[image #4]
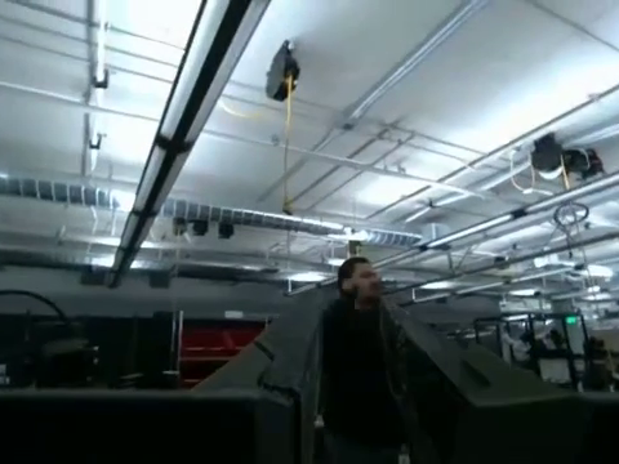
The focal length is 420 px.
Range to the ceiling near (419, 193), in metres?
Approximately 4.30 metres
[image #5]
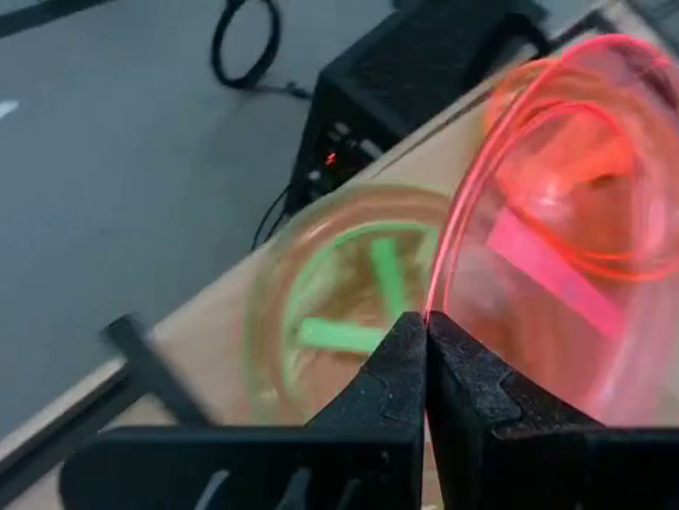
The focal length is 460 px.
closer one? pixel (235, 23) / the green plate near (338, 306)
The green plate near (338, 306)
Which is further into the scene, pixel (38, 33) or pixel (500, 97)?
Pixel (38, 33)
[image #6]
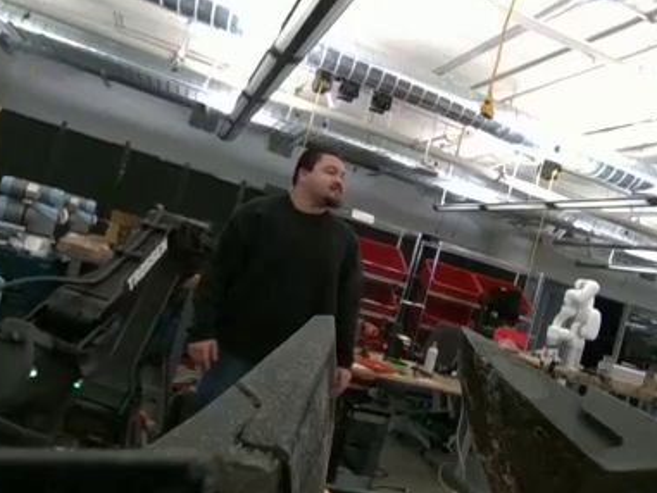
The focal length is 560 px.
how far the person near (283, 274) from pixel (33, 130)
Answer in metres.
Approximately 3.46 metres
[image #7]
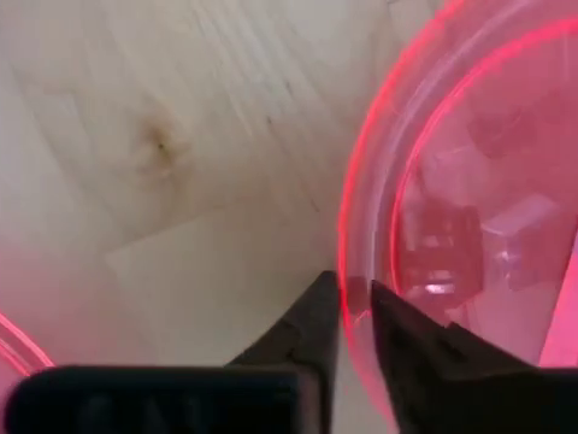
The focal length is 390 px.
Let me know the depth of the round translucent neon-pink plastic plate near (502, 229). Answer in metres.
Approximately 0.10 metres
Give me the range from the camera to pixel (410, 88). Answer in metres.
Approximately 0.09 metres
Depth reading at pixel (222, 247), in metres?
Approximately 0.10 metres
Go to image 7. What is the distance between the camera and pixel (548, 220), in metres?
Approximately 0.10 metres
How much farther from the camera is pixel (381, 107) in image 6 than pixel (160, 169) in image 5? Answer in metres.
3.21 metres
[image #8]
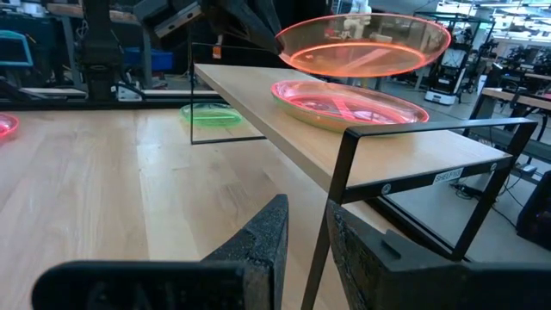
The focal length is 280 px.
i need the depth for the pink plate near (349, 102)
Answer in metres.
Approximately 0.32 metres
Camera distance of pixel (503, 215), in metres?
Approximately 1.92 metres
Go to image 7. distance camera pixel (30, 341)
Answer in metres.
Approximately 0.10 metres
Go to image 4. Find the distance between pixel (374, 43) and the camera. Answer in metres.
Approximately 2.47 metres
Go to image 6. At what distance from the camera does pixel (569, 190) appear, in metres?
Approximately 4.85 metres
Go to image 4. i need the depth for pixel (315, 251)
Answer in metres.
Approximately 5.15 metres
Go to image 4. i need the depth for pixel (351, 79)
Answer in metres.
Approximately 2.76 metres
